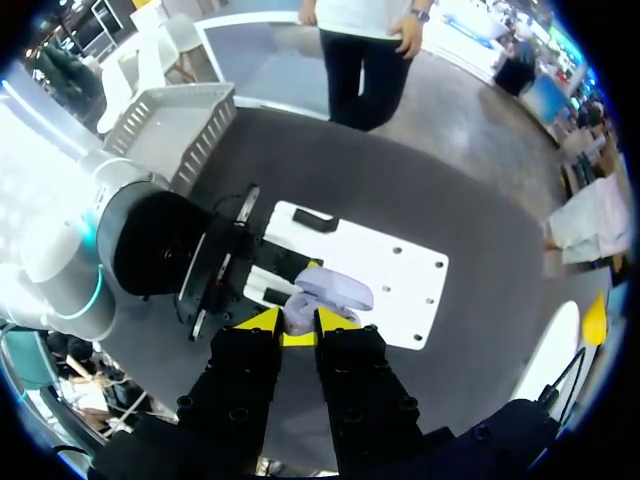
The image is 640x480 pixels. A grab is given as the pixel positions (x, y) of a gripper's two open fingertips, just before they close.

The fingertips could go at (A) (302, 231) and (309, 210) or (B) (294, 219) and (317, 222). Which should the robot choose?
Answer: A

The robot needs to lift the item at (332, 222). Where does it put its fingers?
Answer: [[311, 237], [319, 211]]

